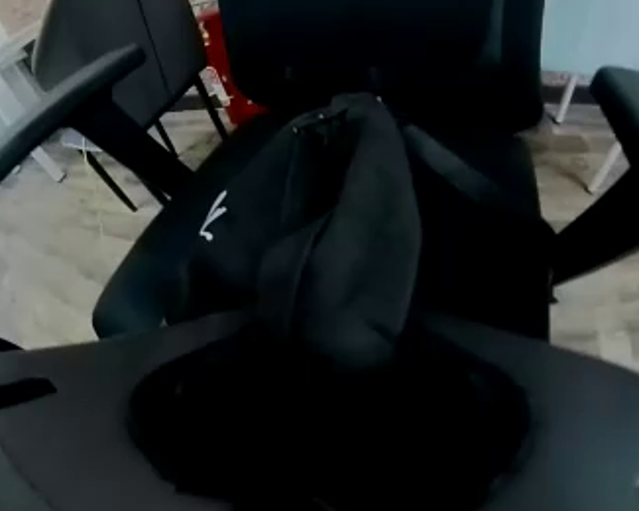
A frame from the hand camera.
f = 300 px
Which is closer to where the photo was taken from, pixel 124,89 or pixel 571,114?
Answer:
pixel 124,89
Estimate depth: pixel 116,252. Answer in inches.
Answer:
40 inches
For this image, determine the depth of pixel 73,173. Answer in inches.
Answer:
55 inches
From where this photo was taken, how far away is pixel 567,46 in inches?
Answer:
12 inches
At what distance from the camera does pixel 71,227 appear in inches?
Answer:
46 inches
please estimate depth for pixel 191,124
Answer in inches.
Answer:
51 inches
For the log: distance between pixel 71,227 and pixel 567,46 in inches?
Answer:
70 inches
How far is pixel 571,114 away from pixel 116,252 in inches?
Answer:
72 inches
